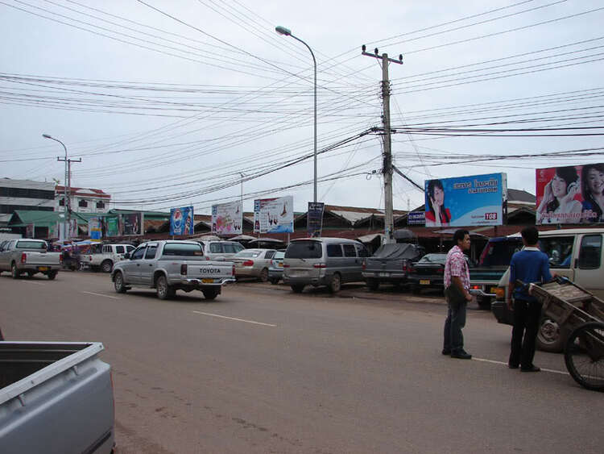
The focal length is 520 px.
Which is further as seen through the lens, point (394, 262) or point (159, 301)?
point (394, 262)

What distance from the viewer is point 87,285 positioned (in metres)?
22.6

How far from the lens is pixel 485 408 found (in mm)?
5445

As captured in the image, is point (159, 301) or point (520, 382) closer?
point (520, 382)

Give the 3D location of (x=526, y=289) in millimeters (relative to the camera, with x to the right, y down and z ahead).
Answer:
(2966, 831, 6941)

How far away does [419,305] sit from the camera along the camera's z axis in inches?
660

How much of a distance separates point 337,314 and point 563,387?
737 cm

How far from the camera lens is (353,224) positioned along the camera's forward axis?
3250 centimetres

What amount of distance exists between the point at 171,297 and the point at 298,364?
10416 mm

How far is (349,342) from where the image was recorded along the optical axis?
362 inches

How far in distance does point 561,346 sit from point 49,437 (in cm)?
769

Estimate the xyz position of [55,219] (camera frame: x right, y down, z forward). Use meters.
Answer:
(-34.83, -1.02, 74.06)

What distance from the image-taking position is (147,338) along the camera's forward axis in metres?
9.62

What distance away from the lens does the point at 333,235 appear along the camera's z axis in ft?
107

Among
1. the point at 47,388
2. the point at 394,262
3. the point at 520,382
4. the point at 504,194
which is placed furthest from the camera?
the point at 504,194

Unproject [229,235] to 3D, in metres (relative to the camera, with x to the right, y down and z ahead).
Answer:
(-5.56, 0.62, 40.47)

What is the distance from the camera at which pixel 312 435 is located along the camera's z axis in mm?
4734

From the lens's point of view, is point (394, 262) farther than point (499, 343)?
Yes

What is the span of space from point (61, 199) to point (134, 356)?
3107 inches

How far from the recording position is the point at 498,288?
9.06 metres

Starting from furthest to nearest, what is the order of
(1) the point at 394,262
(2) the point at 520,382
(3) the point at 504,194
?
(3) the point at 504,194 → (1) the point at 394,262 → (2) the point at 520,382

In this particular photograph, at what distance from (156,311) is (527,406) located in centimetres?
1003

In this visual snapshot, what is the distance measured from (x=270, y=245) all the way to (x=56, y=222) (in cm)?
4806
